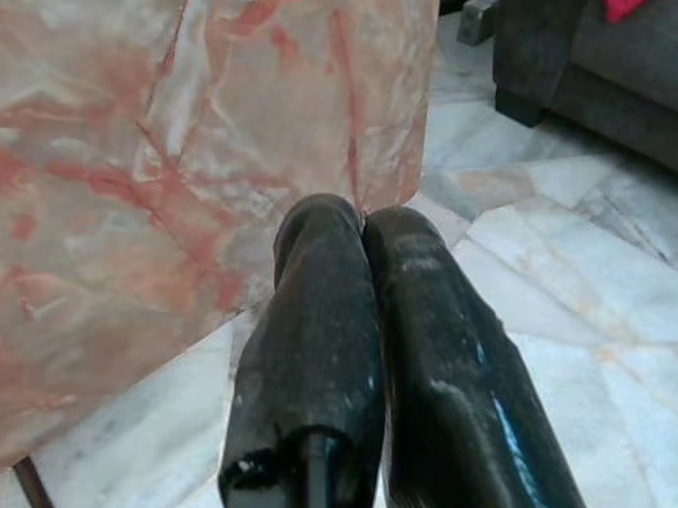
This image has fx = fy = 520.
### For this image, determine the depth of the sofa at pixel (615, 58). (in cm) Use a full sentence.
The z-distance from the camera to the sofa at pixel (615, 58) is 90.2cm.

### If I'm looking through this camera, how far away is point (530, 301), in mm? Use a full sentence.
The distance between the lens and point (530, 301) is 838mm.

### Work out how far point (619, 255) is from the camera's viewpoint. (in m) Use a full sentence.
From the lens, point (619, 255) is about 0.897m away.

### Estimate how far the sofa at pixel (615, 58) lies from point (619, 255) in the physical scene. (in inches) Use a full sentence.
Measured in 3D, the distance from point (619, 255) to the sofa at pixel (615, 58) is 13.5in.

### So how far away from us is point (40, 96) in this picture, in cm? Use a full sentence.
Point (40, 96) sits 36.4cm from the camera.

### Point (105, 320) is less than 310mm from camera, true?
No.

